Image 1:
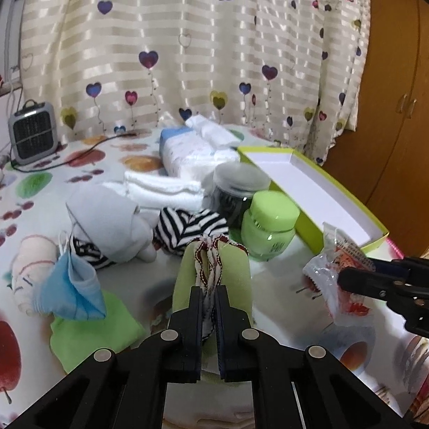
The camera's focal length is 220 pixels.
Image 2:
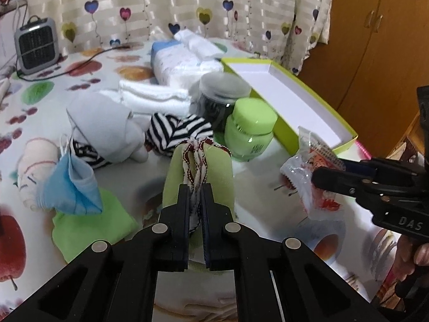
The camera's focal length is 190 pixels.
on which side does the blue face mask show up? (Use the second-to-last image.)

left

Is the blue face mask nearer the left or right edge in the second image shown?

left

